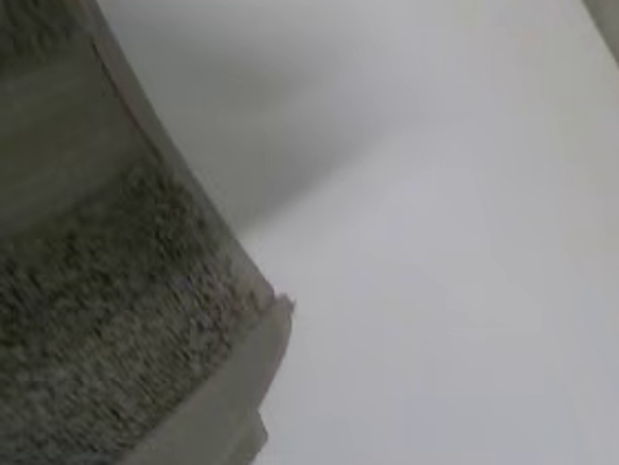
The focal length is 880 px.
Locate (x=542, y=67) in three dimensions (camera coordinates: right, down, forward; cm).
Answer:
(12.9, -9.1, 46.5)

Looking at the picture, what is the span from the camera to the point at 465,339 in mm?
320

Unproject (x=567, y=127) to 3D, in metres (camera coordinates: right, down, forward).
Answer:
(0.139, -0.056, 0.457)

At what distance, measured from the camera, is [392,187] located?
32.2cm

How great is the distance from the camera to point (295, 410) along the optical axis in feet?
0.827

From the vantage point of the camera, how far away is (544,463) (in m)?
0.330

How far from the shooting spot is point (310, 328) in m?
0.267

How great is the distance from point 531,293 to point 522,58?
0.145 m

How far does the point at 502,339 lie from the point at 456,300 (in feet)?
0.099

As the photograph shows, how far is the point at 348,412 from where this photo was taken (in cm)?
26.6

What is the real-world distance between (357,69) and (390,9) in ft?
0.168

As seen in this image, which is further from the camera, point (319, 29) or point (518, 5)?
point (518, 5)

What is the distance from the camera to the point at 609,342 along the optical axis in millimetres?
403

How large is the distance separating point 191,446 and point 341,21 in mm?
183

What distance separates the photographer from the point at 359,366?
0.905 ft

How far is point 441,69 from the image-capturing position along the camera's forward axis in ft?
1.253

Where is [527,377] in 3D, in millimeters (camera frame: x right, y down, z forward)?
(85, 56, 341)

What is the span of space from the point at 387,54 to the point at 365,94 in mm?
33

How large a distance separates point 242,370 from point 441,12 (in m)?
0.227

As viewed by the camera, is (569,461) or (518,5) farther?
(518,5)
